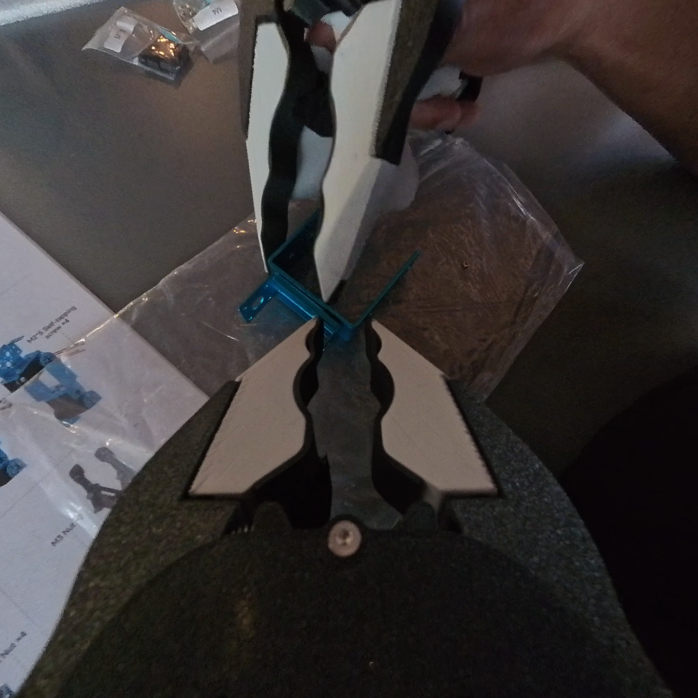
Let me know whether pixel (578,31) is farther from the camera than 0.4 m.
No

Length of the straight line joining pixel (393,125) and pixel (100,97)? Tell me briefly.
The real-world distance between pixel (393,125) and pixel (100,97) is approximately 0.211 m.

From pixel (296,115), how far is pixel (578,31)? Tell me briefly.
The estimated distance from pixel (578,31) to pixel (296,115) is 0.156 m.

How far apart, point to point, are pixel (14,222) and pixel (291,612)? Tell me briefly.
Between pixel (14,222) and pixel (291,612), the distance is 0.235 m.

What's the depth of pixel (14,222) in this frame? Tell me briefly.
Seen from the camera, pixel (14,222) lies at a depth of 0.159 m.

